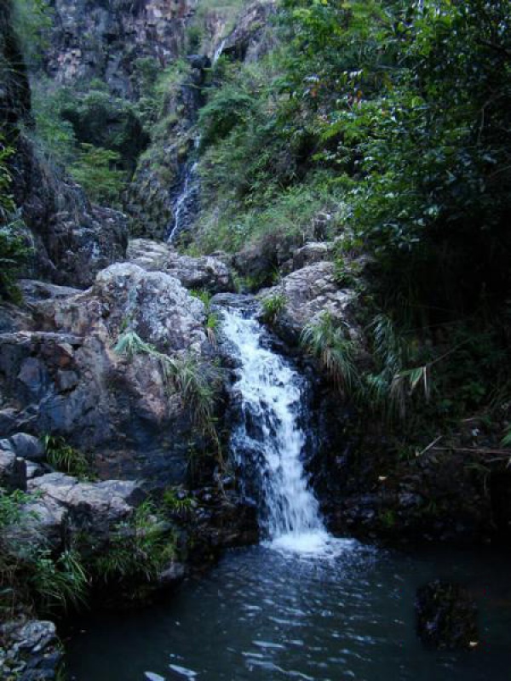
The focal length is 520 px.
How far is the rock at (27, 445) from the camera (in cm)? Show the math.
Edges: (9, 440), (45, 452)
Actual span ≈ 36.8 cm
Span in pixels = √((45 − 9)² + (452 − 440)²) = 38 px
Distance from the camera = focal length × actual span / span in pixels = 520 × 36.8 / 38 = 503.6 cm
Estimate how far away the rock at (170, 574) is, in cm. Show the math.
Edges: (161, 586), (183, 564)
Actual span ≈ 27.9 cm
Span in pixels = √((183 − 161)² + (586 − 564)²) = 31 px
Distance from the camera = focal length × actual span / span in pixels = 520 × 27.9 / 31 = 468.0 cm
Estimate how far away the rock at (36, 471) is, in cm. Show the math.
Edges: (26, 469), (47, 469)
Actual span ≈ 19.4 cm
Span in pixels = 47 − 26 = 21 px
Distance from the camera = focal length × actual span / span in pixels = 520 × 19.4 / 21 = 480.4 cm
